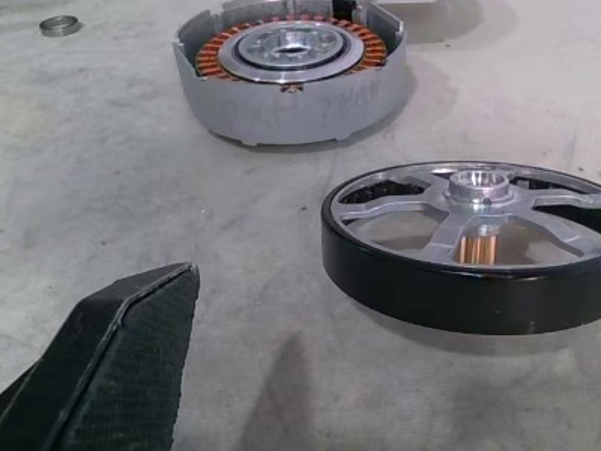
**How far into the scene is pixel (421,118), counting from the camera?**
24.4 cm

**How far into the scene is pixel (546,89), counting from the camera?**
25.5 cm

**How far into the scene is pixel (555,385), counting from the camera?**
13.9 cm

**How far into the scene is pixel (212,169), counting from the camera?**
22.3 cm

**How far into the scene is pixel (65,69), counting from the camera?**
30.2 cm

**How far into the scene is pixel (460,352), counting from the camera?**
14.9 cm

